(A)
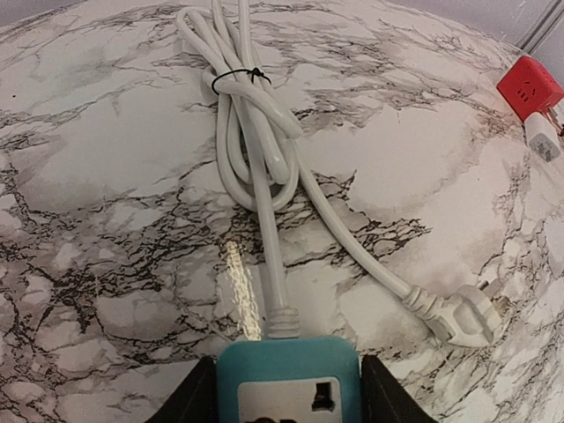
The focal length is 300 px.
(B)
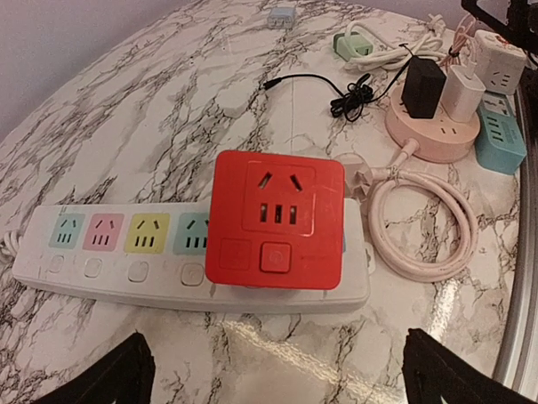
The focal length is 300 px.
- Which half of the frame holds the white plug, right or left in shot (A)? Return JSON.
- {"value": "right"}
